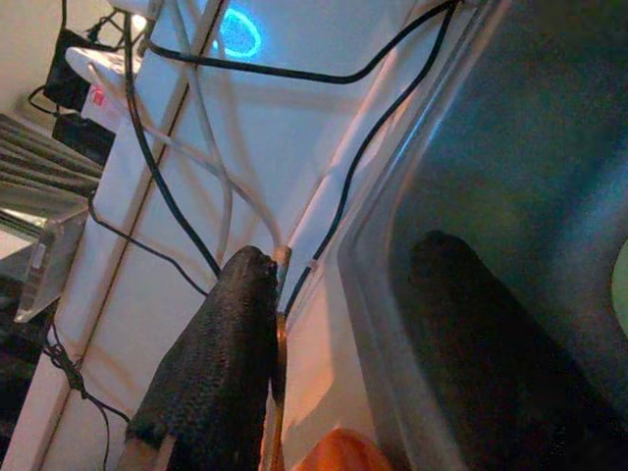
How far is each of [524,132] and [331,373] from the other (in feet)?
0.768

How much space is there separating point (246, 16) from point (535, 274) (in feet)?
1.077

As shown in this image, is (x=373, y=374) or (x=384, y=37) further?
(x=384, y=37)

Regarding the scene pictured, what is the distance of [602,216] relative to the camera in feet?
1.011

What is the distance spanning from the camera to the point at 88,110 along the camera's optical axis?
42.2cm

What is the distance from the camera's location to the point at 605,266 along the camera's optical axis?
29.6 cm

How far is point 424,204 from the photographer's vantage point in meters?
0.311

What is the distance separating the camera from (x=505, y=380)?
2.45 inches

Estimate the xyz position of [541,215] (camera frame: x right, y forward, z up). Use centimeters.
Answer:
(18.2, 31.8, 1.6)

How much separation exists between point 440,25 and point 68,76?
0.371 metres

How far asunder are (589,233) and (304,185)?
25.7 centimetres

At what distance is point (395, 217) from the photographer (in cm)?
31.0

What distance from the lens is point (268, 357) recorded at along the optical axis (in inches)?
2.86

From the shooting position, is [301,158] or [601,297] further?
[301,158]

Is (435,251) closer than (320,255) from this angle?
Yes

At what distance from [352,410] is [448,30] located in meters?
0.321

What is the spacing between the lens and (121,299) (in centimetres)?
43.6

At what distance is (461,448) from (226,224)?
33.2cm

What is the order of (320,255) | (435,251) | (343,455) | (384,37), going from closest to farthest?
(435,251)
(343,455)
(384,37)
(320,255)

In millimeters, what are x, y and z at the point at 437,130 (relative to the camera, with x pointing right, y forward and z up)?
(94, 309, 82)

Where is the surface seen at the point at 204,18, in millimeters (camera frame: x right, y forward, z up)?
(-96, 339, 188)

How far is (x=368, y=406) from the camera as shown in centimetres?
19.9

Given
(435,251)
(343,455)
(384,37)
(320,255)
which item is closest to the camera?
(435,251)
